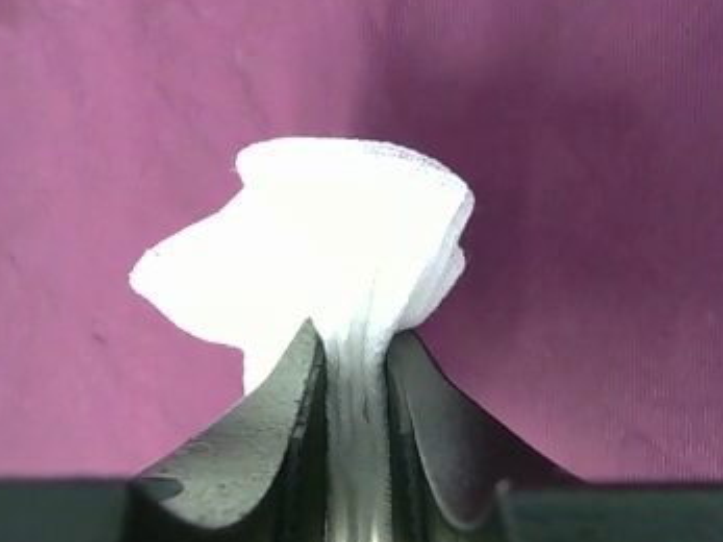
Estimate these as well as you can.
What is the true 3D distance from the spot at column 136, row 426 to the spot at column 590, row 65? I get 20.7 cm.
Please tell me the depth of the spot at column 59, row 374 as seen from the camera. Depth: 30.3 cm.
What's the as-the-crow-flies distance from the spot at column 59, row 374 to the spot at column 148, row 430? I'd say 5.0 cm.
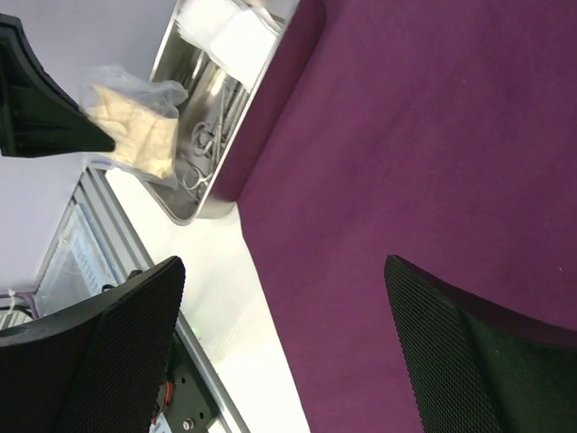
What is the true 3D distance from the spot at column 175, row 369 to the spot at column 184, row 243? I get 13.4 cm.
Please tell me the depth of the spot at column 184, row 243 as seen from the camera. Depth: 40.6 cm.
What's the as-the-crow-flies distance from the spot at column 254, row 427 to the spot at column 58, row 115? I'd say 32.4 cm.
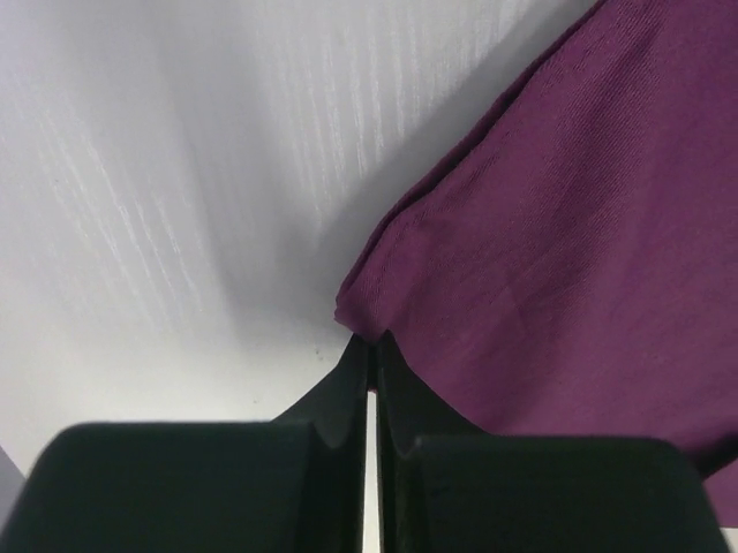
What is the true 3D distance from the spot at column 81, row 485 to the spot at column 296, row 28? I get 9.7 cm.
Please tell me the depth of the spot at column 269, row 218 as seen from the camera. Depth: 12.2 cm.
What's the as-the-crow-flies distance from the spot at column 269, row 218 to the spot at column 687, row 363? I'd say 15.4 cm.
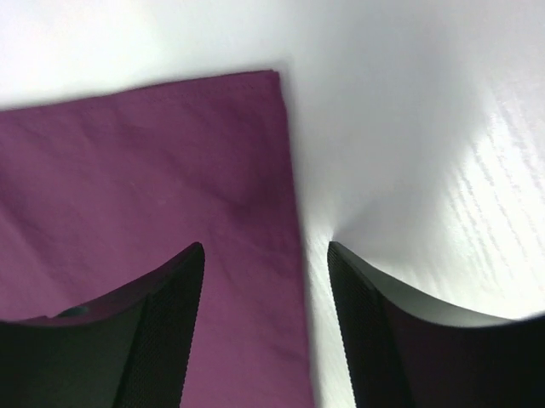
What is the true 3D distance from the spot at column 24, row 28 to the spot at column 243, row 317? I get 20.1 cm.
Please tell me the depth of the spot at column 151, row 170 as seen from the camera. Depth: 17.3 cm.
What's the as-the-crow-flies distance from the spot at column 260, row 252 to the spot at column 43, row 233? I'd say 16.0 cm.
